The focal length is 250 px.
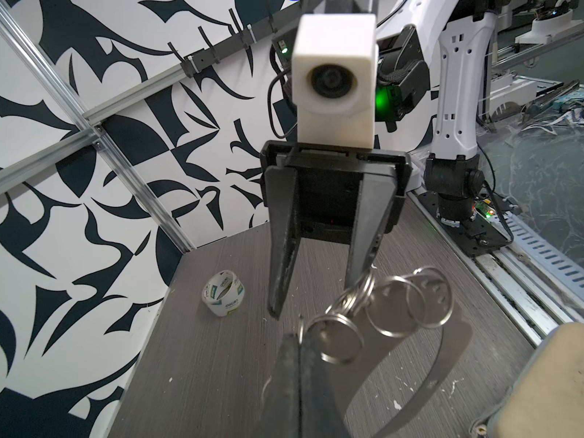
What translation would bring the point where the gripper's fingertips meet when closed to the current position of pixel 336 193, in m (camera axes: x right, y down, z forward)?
(0.029, -0.064, 0.067)

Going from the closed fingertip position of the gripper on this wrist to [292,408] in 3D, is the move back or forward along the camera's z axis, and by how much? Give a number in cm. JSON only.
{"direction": "back", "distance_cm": 3.2}

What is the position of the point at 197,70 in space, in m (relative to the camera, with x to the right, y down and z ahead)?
(-0.226, -0.333, 0.579)

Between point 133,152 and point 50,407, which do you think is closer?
point 50,407

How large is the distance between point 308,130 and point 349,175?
0.127 feet

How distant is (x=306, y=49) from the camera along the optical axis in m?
0.091

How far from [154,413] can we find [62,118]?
2.164 ft

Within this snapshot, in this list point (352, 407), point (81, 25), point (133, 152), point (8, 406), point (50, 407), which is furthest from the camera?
point (133, 152)

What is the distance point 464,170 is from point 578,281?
0.212m

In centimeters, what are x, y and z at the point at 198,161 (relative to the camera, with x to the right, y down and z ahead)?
(-27.8, -16.3, 73.7)

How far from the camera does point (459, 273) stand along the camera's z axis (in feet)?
1.401

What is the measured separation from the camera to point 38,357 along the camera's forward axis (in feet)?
1.467

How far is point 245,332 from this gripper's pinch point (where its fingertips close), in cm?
46.2

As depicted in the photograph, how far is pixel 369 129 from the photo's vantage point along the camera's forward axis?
14.8cm

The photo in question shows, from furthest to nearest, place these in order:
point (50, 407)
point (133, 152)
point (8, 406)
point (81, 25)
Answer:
point (133, 152) → point (81, 25) → point (50, 407) → point (8, 406)

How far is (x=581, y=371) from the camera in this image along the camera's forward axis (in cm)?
25.4

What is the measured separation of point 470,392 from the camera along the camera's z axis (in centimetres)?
31.3

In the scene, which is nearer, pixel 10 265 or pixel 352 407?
pixel 352 407

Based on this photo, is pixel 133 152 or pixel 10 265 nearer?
pixel 10 265

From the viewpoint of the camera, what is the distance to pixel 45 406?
43.7 cm

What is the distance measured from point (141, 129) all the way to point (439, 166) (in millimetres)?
743

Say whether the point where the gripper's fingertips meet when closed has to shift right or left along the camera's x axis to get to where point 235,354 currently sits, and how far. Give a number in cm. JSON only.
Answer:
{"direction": "left", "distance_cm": 11.0}

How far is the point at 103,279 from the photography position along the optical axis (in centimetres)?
59.4

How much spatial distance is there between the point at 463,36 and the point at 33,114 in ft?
2.793

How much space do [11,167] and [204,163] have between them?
1.257ft

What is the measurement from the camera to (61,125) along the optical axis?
600 millimetres

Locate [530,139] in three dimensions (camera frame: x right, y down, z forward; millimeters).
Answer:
(595, -185, 588)
